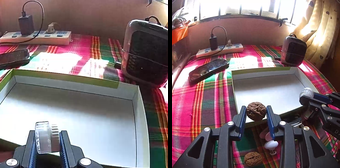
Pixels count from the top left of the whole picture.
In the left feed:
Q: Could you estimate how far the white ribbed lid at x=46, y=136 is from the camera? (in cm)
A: 9.7 centimetres.
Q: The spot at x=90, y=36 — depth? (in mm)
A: 526 millimetres.
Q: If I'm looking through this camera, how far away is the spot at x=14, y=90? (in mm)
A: 251 millimetres.
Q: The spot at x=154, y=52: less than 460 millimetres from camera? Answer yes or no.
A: Yes.
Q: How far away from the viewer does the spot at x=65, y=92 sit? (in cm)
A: 25.8 centimetres.
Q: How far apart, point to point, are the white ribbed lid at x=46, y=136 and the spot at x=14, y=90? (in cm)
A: 19.0 centimetres.
